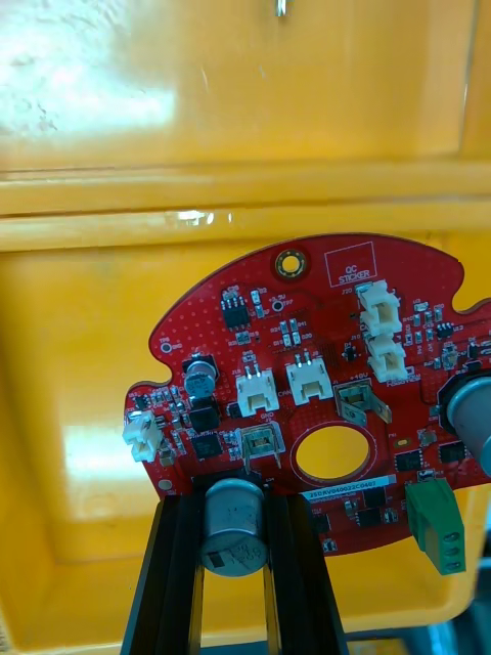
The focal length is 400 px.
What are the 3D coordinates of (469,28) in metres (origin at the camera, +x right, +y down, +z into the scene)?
(0.132, -0.164, 0.226)

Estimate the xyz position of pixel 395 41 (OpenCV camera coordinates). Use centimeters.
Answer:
(9.1, -15.7, 22.6)

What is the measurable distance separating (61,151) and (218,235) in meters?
0.12

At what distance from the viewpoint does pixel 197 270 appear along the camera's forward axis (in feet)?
0.86

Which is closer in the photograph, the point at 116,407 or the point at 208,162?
the point at 208,162

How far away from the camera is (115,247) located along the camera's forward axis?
0.25 m

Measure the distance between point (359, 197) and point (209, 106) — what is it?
0.347 feet

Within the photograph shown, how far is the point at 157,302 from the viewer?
26.6 cm

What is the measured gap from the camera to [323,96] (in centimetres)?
23.3

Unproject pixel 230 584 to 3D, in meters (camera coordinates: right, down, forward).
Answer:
(-0.004, 0.217, 0.324)

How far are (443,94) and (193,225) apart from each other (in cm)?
17.5

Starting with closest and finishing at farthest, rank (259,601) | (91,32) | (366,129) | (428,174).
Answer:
1. (428,174)
2. (91,32)
3. (366,129)
4. (259,601)

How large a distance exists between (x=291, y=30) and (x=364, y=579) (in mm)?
386

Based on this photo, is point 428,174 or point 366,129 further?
point 366,129

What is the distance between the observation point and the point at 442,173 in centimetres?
18.9

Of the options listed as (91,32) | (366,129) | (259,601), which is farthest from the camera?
(259,601)

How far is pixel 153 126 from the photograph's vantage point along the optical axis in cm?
23.2

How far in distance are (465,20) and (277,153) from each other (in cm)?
12.6

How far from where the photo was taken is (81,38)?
0.705 feet

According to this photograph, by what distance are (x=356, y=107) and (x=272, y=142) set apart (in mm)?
53

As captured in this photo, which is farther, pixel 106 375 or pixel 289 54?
pixel 106 375

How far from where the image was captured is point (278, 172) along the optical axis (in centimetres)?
18.5

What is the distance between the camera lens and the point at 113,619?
0.986 feet
